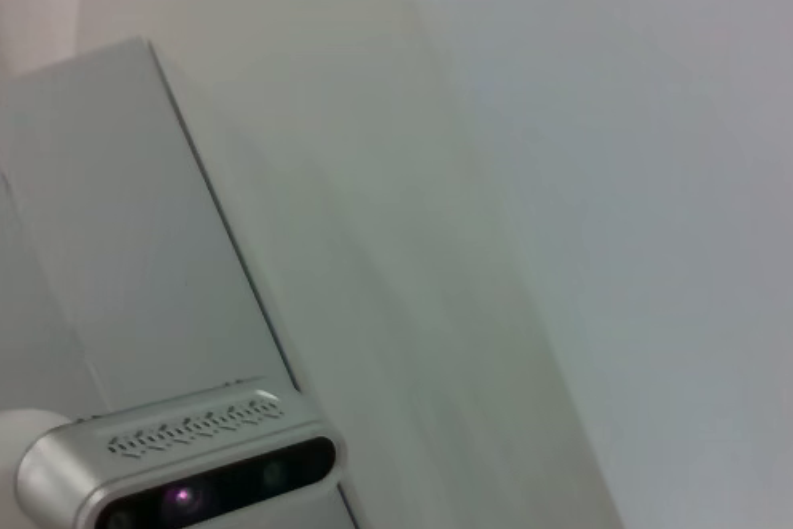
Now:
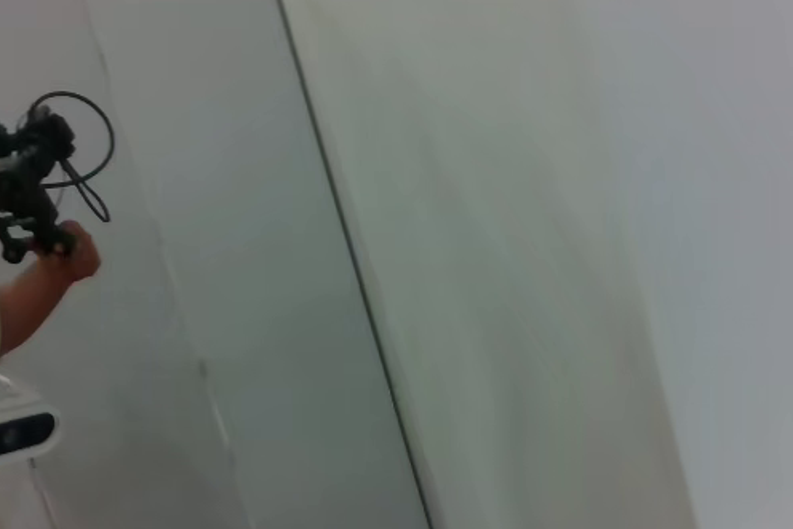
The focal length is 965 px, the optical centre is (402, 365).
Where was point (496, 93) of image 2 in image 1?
[389, 168]
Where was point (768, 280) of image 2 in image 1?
[654, 294]
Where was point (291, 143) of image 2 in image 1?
[203, 244]
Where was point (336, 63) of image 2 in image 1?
[236, 162]
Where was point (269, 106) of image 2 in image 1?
[176, 212]
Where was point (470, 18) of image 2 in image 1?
[355, 102]
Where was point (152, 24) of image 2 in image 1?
[51, 149]
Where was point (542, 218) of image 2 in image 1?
[450, 277]
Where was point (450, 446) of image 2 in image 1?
[398, 516]
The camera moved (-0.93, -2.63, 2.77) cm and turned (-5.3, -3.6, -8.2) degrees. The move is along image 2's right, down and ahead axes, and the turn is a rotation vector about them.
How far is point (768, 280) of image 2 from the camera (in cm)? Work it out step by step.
In image 1: (654, 294)
Lens distortion: small
With the camera's turn undone = (654, 294) rotated by (5.3, 3.6, 8.2) degrees = (737, 244)
Disparity in y = 244 - 280 = -36 px
Pixels from centre = 244 - 365 = -121 px
Depth = (focal length · move down - pixels from centre · move ahead) / disparity = (965 · (-2.63) - (-121) · 2.77) / (-36) = (-2537.95 - (-335.17)) / (-36) = -2202.78 / (-36) = 61.2 cm
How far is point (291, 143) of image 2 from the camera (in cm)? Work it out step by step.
In image 1: (203, 244)
Lens distortion: small
With the camera's turn undone = (203, 244) rotated by (5.3, 3.6, 8.2) degrees = (288, 131)
Disparity in y = 131 - 143 = -12 px
Pixels from centre = 131 - 365 = -234 px
Depth = (focal length · move down - pixels from centre · move ahead) / disparity = (965 · (-2.63) - (-234) · 2.77) / (-12) = (-2537.95 - (-648.18)) / (-12) = -1889.77 / (-12) = 157.5 cm
